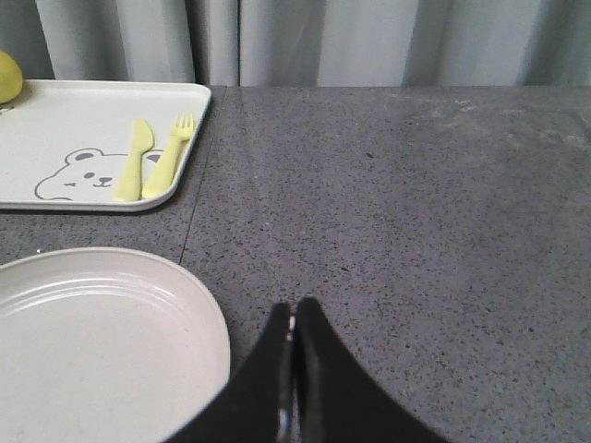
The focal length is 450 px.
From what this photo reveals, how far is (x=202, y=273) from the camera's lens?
33.3 cm

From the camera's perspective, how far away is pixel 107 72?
2.108ft

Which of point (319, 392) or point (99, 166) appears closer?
point (319, 392)

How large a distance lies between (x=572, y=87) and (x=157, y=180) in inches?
23.02

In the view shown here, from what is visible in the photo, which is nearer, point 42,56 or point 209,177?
point 209,177

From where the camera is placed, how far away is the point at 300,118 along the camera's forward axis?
1.794ft

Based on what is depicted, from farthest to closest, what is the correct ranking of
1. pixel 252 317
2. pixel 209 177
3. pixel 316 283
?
pixel 209 177, pixel 316 283, pixel 252 317

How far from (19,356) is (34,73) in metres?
0.496

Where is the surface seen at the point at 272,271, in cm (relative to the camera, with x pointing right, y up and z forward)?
(-1.5, -4.5, 33.6)

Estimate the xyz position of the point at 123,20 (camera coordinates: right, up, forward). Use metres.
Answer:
(-0.218, 0.244, 0.589)

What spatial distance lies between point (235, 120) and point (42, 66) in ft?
1.016

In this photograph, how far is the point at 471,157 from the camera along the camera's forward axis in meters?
0.479

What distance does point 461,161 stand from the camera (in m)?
0.471

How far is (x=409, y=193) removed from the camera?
1.385ft

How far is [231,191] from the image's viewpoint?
0.419 m

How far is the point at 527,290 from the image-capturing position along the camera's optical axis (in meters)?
0.326

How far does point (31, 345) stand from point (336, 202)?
0.252 m

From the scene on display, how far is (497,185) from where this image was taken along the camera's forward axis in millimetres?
437

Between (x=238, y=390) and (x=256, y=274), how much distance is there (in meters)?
0.259

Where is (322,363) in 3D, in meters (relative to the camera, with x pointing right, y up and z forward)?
(0.005, -0.027, 0.082)

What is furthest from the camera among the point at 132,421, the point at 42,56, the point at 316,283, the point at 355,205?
the point at 42,56

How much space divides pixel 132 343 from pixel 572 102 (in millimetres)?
605
